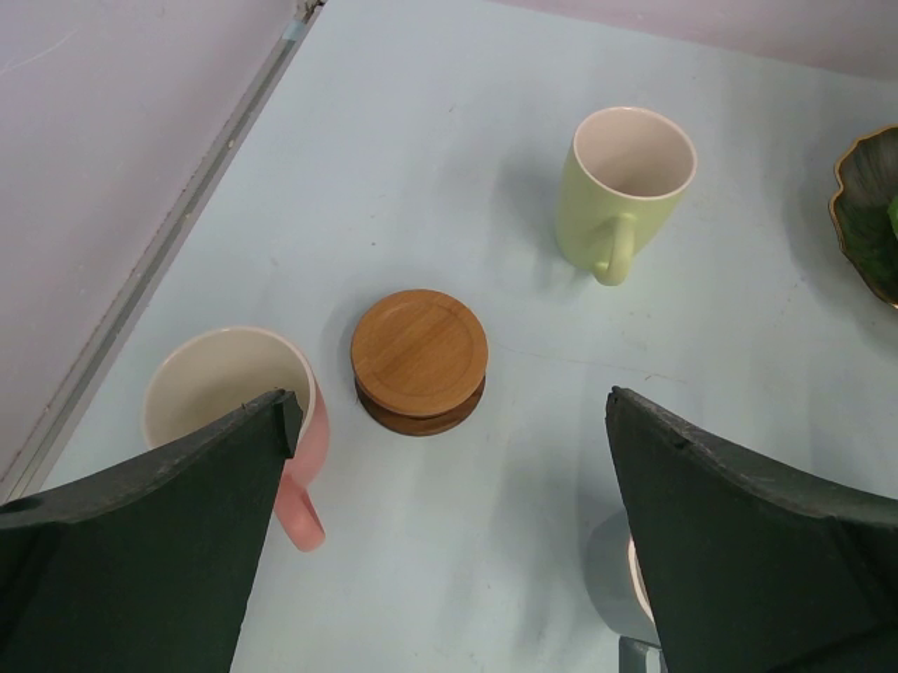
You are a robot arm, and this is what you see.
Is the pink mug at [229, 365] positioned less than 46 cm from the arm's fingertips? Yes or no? yes
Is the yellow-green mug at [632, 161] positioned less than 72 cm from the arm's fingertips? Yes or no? yes
